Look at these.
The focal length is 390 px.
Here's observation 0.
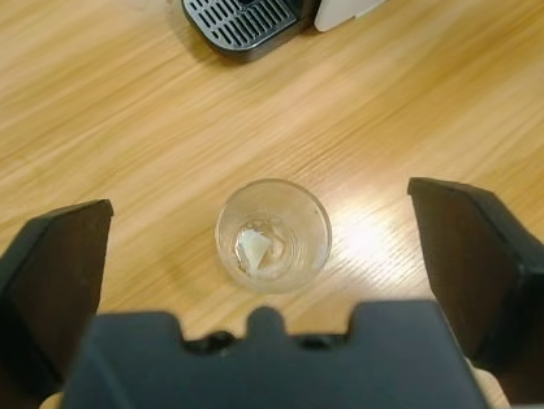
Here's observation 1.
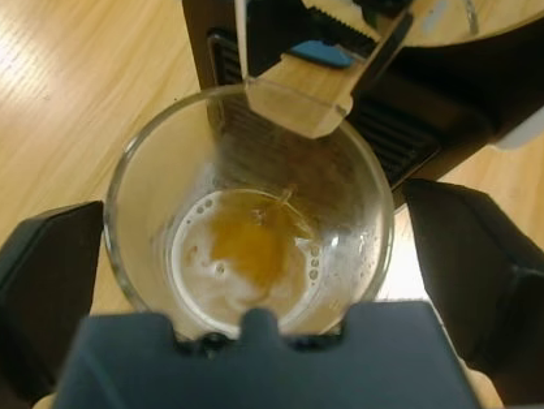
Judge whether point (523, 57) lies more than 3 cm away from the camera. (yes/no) Yes.
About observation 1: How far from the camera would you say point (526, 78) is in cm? 8.3 cm.
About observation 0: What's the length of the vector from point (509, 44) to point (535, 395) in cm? 41.5 cm.
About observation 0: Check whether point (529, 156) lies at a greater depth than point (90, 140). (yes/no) Yes.
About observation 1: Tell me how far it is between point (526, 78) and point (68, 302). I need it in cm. 11.3 cm.
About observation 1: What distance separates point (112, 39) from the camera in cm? 23.7 cm.
